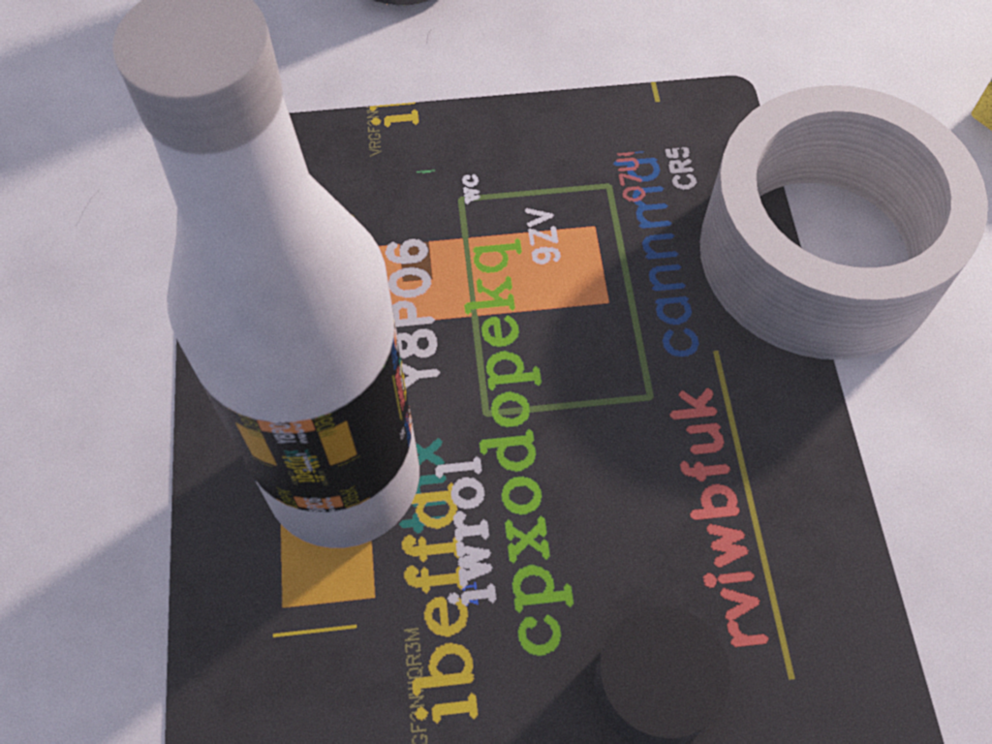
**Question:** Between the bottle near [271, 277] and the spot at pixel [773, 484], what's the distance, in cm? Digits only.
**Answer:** 23.5

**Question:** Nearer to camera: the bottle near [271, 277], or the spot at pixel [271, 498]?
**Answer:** bottle near [271, 277]

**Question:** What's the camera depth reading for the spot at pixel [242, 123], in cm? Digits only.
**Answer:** 21.3

